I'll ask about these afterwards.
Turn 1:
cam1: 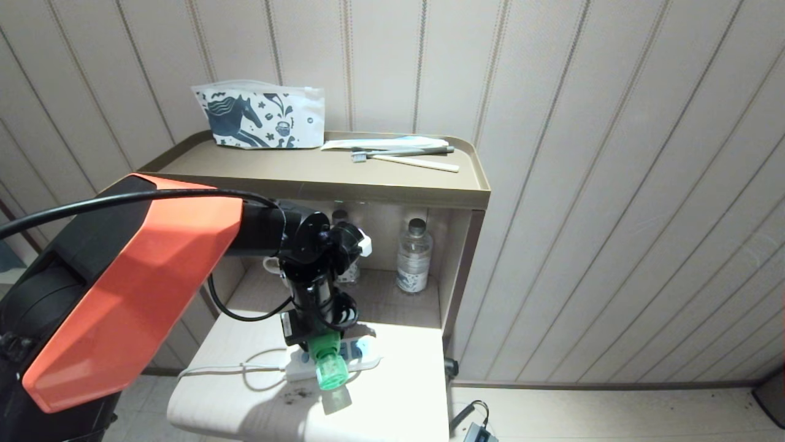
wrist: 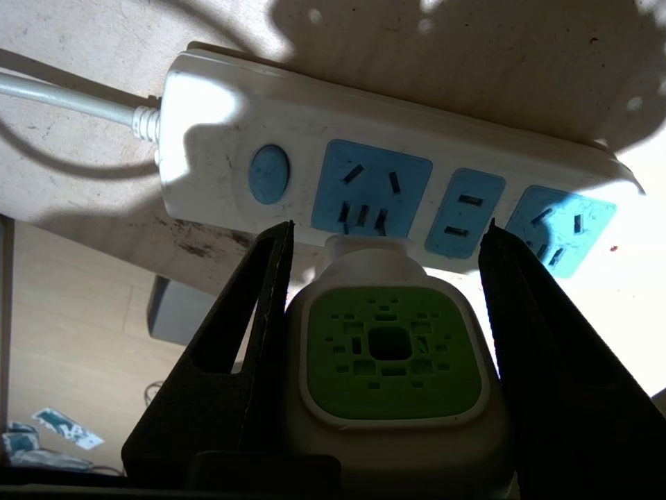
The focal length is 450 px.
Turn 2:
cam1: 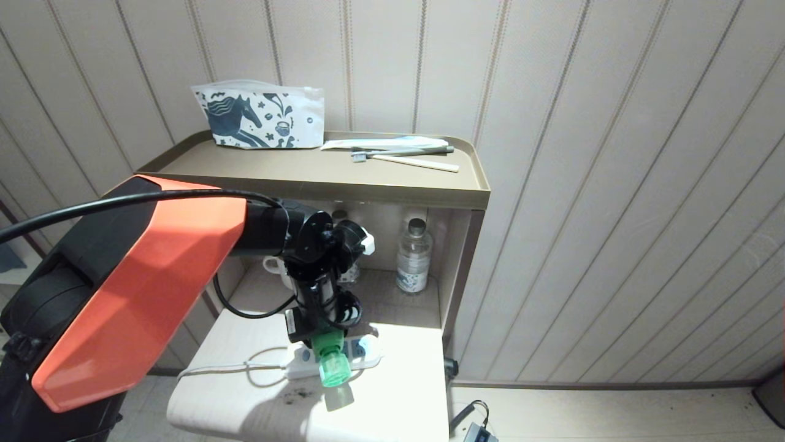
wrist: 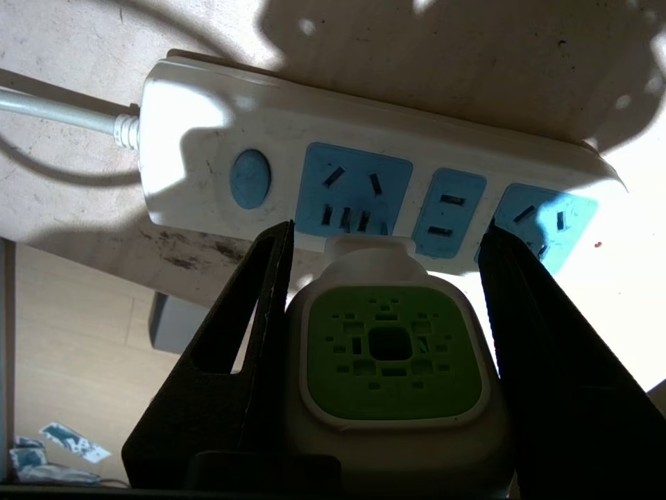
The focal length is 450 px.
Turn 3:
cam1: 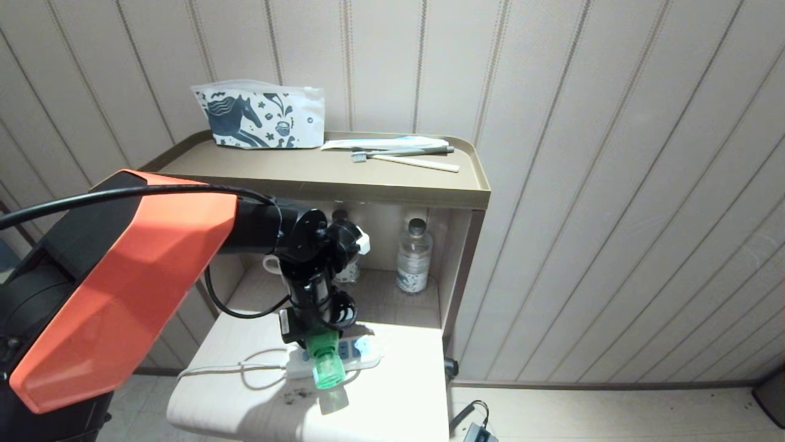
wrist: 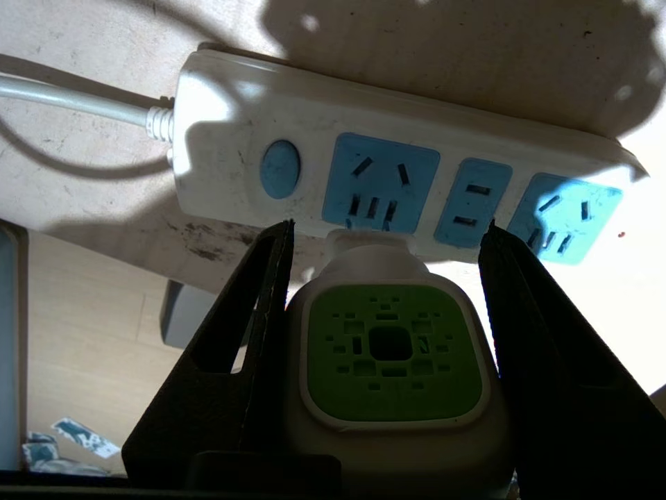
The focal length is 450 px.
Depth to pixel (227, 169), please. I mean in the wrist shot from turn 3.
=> 155 millimeters
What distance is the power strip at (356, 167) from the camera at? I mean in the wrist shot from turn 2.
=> 147 millimeters
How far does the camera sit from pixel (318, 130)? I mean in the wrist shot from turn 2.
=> 141 millimeters
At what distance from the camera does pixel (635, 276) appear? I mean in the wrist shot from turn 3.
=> 204 millimeters
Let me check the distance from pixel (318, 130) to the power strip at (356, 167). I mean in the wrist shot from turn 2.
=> 17 millimeters
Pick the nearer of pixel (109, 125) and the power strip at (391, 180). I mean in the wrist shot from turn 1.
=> the power strip at (391, 180)
